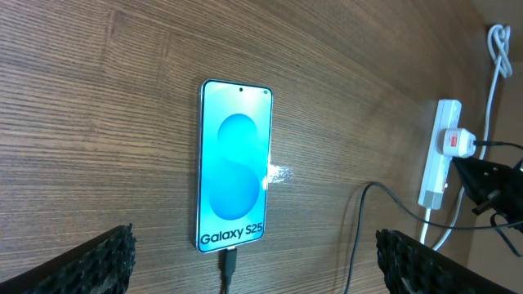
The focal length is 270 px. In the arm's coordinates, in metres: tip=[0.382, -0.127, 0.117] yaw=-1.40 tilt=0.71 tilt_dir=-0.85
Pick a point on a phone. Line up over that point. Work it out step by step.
Phone: pixel (234, 102)
Where the gripper would land: (158, 175)
Error right in the picture: about 0.061 m
Error up in the picture: about 0.056 m
Picture right, in the arm's axes = (cos(yaw), sin(yaw)) = (cos(-1.40), sin(-1.40)) = (0.170, -0.985)
Picture up, in the arm's axes = (-sin(yaw), cos(yaw)) = (0.985, 0.170)
Move = error right * picture right + error up * picture up = 0.061 * (0.170, -0.985) + 0.056 * (0.985, 0.170) = (0.066, -0.051) m
New position = tip + move = (0.382, -0.127) + (0.066, -0.051) = (0.448, -0.178) m
Length of the move = sqrt(0.066^2 + (-0.051)^2) = 0.083 m
Lined up already (within 0.02 m)? 0.083 >= 0.02, so no
